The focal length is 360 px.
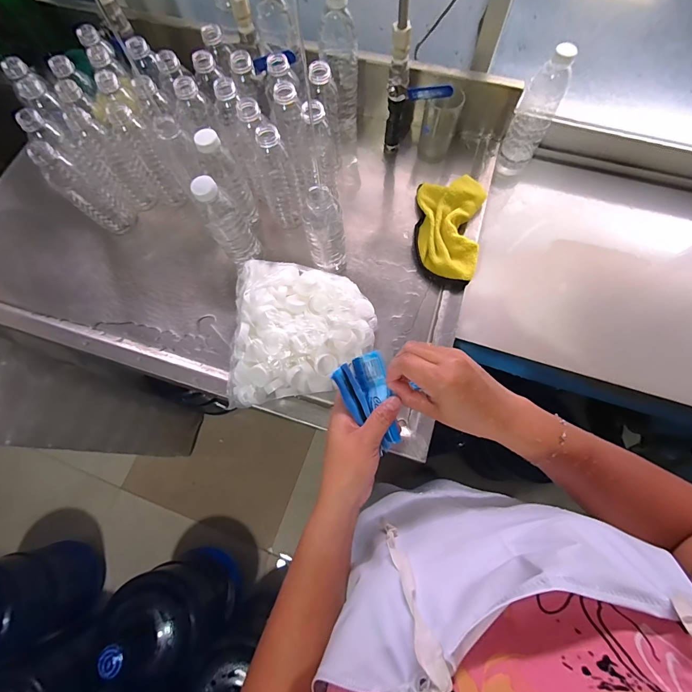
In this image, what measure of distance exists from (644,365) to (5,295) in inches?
42.40

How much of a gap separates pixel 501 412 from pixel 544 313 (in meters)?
0.351

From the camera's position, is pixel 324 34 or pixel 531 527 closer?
pixel 531 527

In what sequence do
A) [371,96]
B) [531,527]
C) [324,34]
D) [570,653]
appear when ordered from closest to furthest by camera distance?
[570,653], [531,527], [324,34], [371,96]

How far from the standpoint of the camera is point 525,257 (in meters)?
0.636

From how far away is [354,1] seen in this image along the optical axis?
1.999 ft

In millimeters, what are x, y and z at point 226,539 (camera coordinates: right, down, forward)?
(-421, 680, 1277)

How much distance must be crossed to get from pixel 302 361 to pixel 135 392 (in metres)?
0.800

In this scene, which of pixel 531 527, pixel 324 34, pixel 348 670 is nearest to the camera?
pixel 348 670

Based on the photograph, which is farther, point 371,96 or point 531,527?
point 371,96

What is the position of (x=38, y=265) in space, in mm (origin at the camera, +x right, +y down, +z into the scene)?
(-542, -142, 633)

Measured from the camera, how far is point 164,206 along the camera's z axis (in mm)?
666

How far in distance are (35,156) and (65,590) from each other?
124.5 cm

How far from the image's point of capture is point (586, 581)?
7.95 inches

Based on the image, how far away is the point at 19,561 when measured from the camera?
102.9cm

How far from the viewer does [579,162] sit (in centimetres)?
68.4

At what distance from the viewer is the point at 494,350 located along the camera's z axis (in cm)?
60.0

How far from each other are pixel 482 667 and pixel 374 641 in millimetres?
68

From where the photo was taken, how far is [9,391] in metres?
0.665

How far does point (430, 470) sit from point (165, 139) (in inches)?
47.87

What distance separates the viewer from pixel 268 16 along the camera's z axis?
554mm

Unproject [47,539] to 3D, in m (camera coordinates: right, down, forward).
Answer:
(-1.062, 0.688, 1.293)

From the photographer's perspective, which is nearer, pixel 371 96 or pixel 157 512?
pixel 371 96
